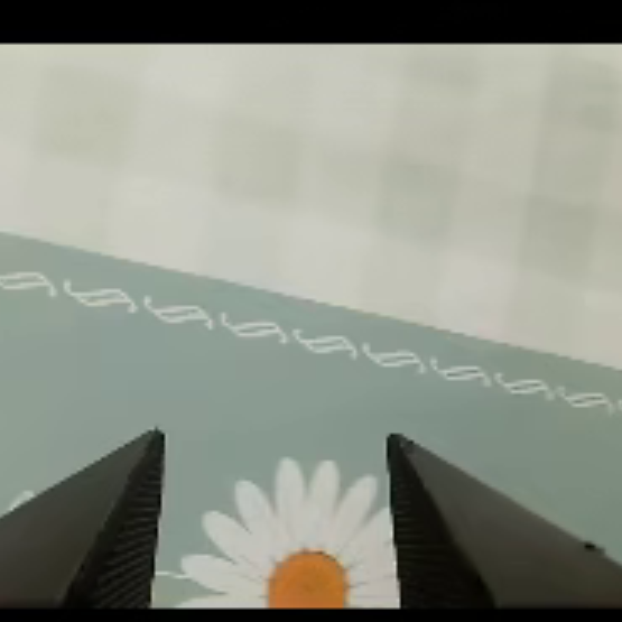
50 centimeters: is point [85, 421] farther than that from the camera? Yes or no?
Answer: no
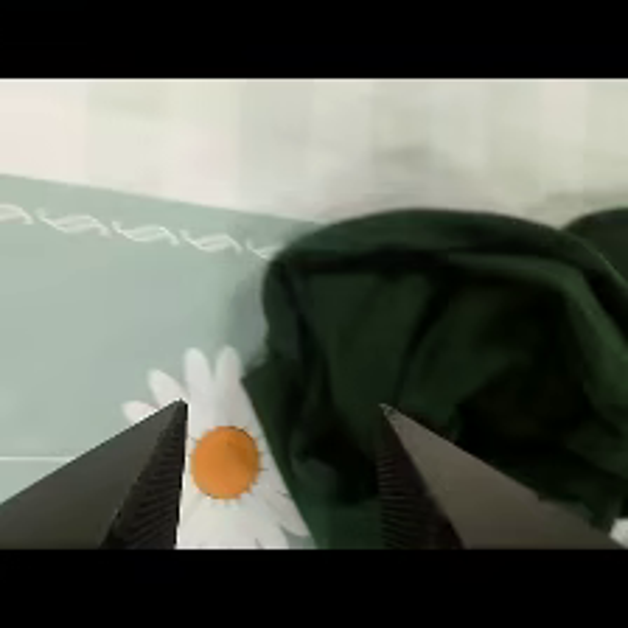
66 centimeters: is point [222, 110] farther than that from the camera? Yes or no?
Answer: no
